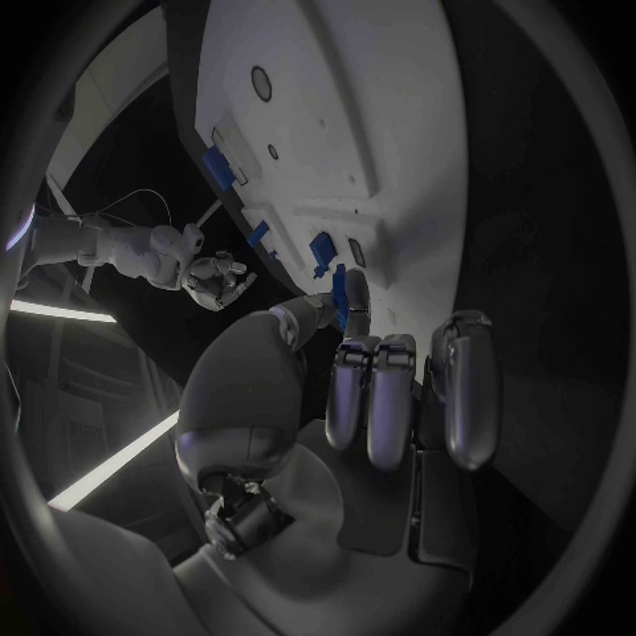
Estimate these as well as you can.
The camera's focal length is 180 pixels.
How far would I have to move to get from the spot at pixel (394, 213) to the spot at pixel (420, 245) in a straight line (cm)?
2.2
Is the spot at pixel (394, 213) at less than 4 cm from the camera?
no
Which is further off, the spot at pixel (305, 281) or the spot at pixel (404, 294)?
spot at pixel (305, 281)
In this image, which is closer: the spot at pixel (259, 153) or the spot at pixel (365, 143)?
spot at pixel (365, 143)
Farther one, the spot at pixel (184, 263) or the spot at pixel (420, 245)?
spot at pixel (184, 263)
